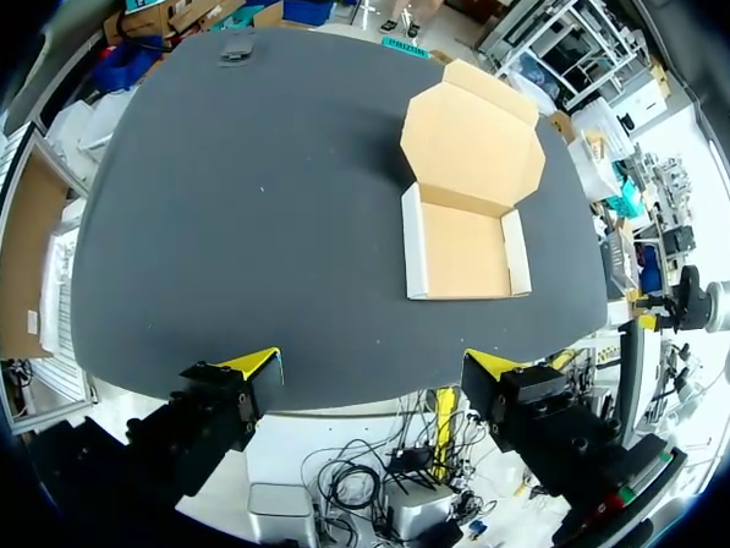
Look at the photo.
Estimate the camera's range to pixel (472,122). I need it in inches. 10.8
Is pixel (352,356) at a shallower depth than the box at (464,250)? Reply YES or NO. YES
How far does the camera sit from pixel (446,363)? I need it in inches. 12.3
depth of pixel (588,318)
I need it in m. 0.451
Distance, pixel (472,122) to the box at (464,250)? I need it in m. 0.181
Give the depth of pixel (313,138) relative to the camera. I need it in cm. 31.8
